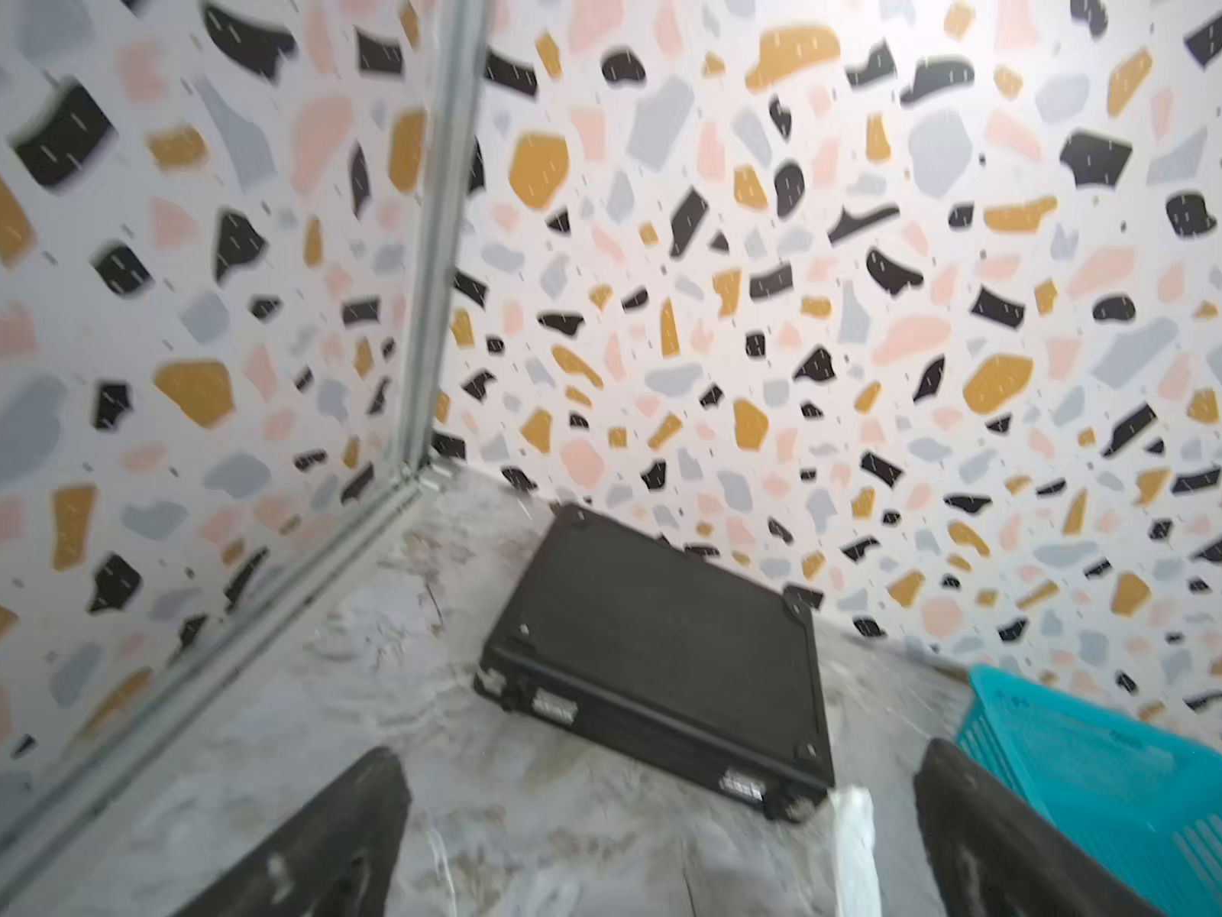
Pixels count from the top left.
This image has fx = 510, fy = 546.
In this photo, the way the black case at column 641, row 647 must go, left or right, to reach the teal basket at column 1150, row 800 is right.
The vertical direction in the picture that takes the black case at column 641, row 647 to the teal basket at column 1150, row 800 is down.
